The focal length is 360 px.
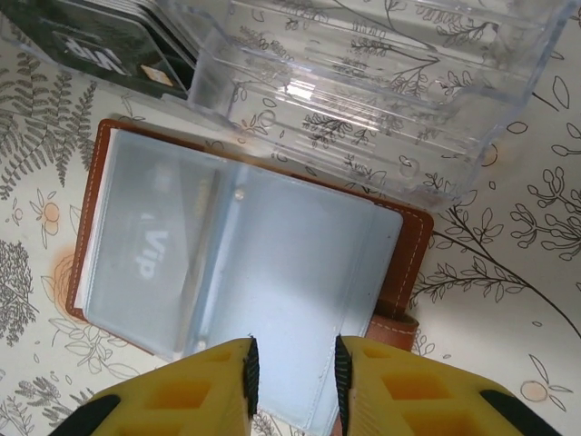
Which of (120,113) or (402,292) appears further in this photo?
(120,113)

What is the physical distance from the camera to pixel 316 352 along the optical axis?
13.8 cm

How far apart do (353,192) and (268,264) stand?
4.5cm

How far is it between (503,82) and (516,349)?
0.321ft

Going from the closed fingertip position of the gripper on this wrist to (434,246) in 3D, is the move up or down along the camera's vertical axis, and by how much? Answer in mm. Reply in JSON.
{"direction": "up", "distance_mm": 24}

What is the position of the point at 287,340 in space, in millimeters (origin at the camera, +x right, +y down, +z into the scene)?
(-2, 49, 141)

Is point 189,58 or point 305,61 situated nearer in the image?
point 189,58

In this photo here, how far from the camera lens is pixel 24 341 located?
0.20 metres

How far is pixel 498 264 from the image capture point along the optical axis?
0.13 meters

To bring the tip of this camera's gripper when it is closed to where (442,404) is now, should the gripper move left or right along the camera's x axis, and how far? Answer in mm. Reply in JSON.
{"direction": "right", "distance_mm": 24}

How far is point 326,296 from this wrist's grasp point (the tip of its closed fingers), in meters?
0.04

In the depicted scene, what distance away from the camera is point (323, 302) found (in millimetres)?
136

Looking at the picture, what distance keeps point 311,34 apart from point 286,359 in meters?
0.13

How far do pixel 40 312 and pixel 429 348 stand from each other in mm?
205

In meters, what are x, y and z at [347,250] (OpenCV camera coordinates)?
(0.020, 0.012, 0.131)

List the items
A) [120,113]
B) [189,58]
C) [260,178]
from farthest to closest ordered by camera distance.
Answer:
[120,113]
[260,178]
[189,58]

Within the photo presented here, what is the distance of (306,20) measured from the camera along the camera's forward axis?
0.14 m

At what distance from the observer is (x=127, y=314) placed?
0.544 ft

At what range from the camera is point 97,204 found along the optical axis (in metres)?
0.17

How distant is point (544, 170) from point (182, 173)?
5.47 inches

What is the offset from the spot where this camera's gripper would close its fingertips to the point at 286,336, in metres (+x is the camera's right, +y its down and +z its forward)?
(-0.004, 0.012, 0.048)

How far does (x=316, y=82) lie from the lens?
0.472 feet

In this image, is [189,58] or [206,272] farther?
[206,272]

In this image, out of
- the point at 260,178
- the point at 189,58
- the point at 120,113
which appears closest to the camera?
the point at 189,58

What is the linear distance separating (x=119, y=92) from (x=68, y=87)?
3.2cm

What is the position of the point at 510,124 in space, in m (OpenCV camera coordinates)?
(0.078, -0.033, 0.126)

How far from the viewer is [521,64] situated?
0.12m
